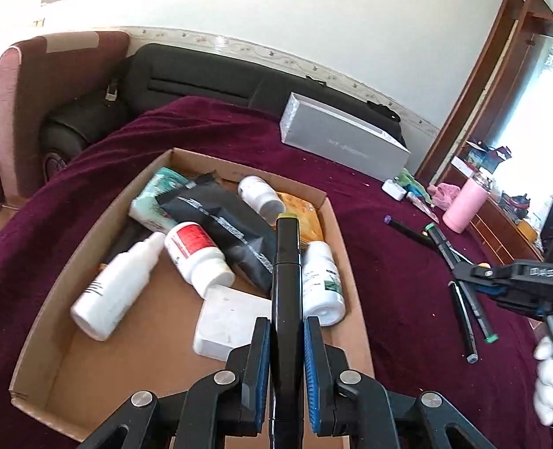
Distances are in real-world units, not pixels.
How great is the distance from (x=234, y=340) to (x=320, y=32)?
182.3cm

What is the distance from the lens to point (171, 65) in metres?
1.268

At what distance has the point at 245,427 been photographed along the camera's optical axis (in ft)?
0.192

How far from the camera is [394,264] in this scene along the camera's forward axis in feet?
1.106

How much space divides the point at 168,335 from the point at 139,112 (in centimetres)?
149.3

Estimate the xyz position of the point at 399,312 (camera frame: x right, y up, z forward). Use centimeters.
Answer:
(13.5, -9.4, 26.1)

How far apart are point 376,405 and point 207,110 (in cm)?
65.6

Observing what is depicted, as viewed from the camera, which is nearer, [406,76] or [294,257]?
[294,257]

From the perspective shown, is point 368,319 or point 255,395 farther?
point 368,319

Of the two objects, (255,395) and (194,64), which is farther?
(194,64)

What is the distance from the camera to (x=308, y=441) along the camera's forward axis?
0.126 m

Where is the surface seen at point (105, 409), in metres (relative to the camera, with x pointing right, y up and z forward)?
(-0.098, -0.099, 0.101)

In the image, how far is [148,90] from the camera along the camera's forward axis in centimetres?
126.3

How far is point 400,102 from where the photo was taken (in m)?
1.636

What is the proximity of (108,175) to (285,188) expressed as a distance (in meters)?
0.210

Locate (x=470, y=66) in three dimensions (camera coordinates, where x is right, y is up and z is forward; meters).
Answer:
(1.448, 1.288, 1.399)

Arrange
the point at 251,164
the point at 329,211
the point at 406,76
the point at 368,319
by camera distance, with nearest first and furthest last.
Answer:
the point at 368,319
the point at 329,211
the point at 251,164
the point at 406,76

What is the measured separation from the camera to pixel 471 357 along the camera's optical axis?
8.92 inches

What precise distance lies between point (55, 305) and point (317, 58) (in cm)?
181.4

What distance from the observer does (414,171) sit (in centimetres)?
185.3

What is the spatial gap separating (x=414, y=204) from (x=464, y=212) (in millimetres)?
138

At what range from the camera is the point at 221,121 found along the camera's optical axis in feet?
1.843

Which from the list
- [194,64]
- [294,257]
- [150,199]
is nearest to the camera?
[294,257]
